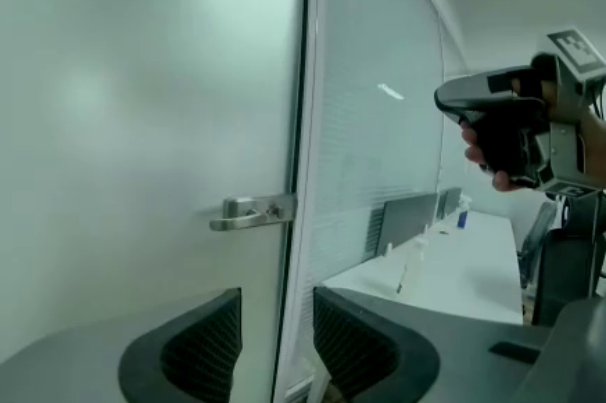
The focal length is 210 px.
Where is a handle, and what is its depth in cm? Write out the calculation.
Position in the image: (253, 211)
Opposite edges: (219, 215), (294, 206)
Size in the image = √((294 − 219)² + (215 − 206)²) = 76 px
Actual size ≈ 18.3 cm
Distance = focal length × actual size / size in the image = 210 × 18.3 / 76 = 50.6 cm
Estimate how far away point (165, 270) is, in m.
0.383
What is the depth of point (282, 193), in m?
0.522
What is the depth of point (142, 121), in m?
0.314
